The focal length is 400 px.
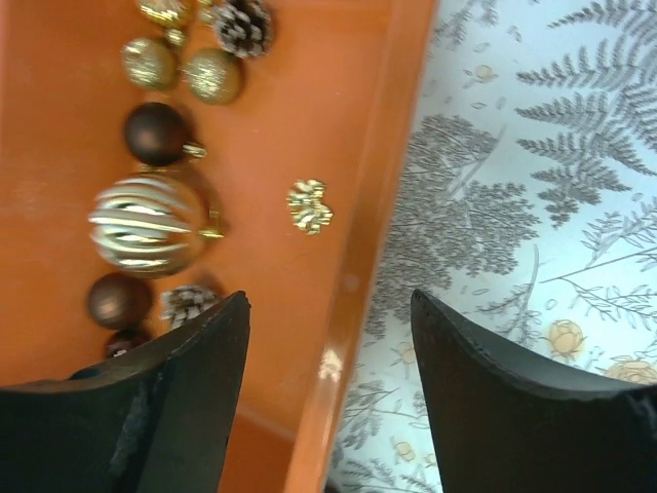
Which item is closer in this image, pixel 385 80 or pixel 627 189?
pixel 385 80

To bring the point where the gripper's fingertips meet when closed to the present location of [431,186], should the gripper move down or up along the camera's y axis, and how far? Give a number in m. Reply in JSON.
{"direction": "up", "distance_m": 0.060}

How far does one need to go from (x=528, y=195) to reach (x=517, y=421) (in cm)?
19.5

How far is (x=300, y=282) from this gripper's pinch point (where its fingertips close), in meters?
0.142

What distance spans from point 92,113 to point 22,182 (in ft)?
0.234

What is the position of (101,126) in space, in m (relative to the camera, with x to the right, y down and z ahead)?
(-0.182, -0.097, 0.312)

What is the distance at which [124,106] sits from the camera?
32.2cm

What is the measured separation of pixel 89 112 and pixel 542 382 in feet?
1.140

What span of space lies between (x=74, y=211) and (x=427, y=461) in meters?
0.320

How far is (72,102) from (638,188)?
0.369 metres

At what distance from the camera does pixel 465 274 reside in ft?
0.812

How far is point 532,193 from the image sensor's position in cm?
22.9

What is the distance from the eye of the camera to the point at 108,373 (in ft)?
0.247

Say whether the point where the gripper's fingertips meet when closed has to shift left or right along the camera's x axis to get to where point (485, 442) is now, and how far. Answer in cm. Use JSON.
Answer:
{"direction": "right", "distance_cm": 3.1}

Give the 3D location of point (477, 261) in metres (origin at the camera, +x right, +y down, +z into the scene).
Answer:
(0.088, 0.006, 0.244)

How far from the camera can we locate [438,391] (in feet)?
0.367

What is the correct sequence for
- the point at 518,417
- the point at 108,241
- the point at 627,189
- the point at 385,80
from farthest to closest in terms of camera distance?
the point at 108,241 → the point at 627,189 → the point at 385,80 → the point at 518,417

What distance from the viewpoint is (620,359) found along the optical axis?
0.711 ft

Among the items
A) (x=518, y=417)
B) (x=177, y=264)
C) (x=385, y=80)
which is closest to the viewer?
(x=518, y=417)

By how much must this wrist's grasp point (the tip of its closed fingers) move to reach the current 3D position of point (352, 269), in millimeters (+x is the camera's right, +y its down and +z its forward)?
(10, -12, 14)

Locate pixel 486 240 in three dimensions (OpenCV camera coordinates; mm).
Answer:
(92, -6, 241)

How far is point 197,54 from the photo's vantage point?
0.904ft

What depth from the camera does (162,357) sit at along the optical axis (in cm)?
8.5

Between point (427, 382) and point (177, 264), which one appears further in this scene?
point (177, 264)

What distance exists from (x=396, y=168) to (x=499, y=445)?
10.7cm

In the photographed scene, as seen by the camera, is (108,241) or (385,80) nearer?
(385,80)

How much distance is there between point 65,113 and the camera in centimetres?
29.0
